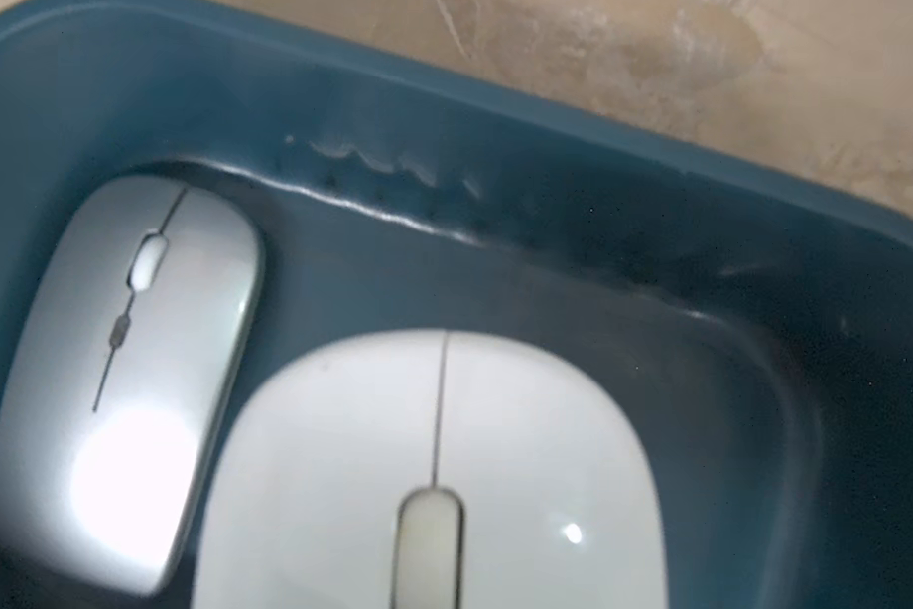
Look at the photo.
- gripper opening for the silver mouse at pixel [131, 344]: 6 cm.
